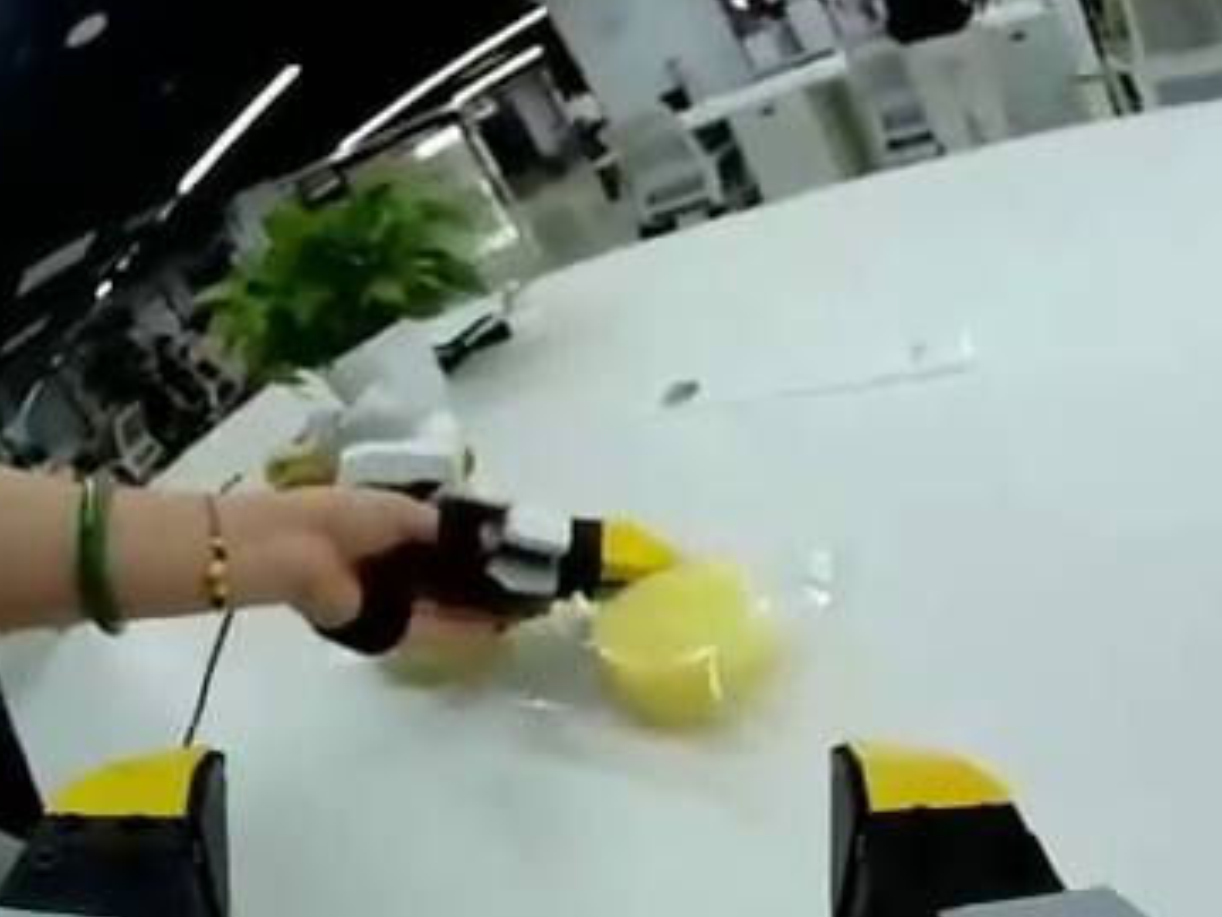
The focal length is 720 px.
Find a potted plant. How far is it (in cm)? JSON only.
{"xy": [358, 266], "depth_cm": 84.8}
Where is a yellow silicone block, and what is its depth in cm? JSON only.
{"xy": [690, 640], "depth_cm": 29.8}
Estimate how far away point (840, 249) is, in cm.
72.2
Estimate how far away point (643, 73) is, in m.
5.218
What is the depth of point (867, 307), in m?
0.568
